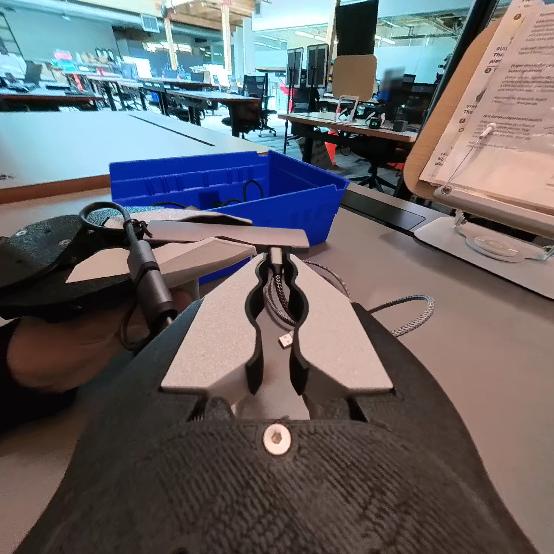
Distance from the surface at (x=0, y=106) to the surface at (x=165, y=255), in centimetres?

around 313.1cm

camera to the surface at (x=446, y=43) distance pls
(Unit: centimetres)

around 472.8cm

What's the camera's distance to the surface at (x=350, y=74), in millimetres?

around 1588mm

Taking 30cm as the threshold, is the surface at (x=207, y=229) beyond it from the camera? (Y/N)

N

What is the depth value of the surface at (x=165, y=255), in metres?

around 0.132m

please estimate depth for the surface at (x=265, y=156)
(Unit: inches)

around 18.2in

